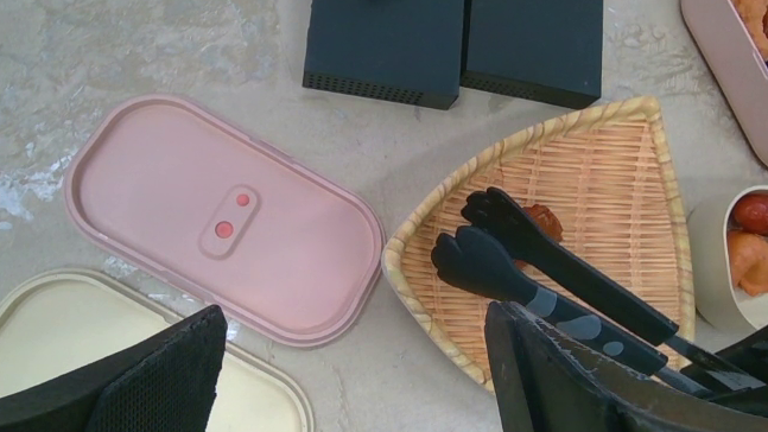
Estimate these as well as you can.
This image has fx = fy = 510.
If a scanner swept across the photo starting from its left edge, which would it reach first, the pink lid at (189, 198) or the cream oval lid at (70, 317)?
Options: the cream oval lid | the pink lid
the cream oval lid

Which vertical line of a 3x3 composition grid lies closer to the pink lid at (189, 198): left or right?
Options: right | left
left

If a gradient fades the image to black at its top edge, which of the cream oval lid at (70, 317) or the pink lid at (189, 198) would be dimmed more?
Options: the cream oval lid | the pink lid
the pink lid

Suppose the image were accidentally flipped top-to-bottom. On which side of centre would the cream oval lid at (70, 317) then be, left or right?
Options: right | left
left

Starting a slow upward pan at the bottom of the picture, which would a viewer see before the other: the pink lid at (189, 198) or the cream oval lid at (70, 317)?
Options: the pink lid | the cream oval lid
the cream oval lid

